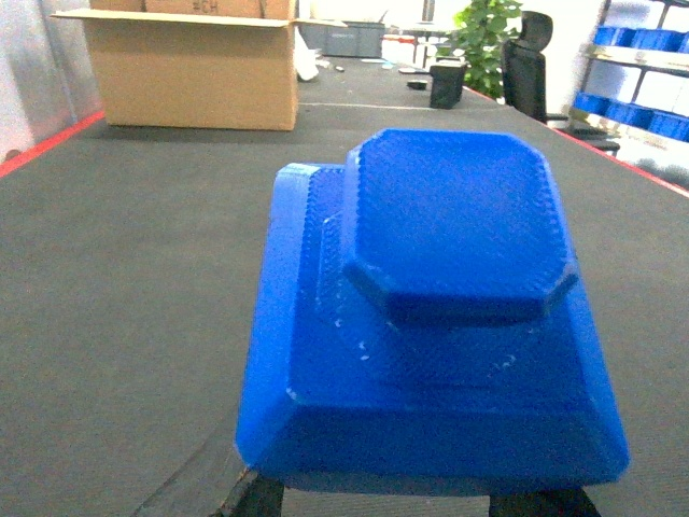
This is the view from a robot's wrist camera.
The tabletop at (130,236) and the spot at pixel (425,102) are 48 in apart.
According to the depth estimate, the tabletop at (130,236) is 24 in from the camera.
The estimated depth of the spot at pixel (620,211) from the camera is 31 in.
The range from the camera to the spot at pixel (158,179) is 31 in.
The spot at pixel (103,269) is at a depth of 21 in.
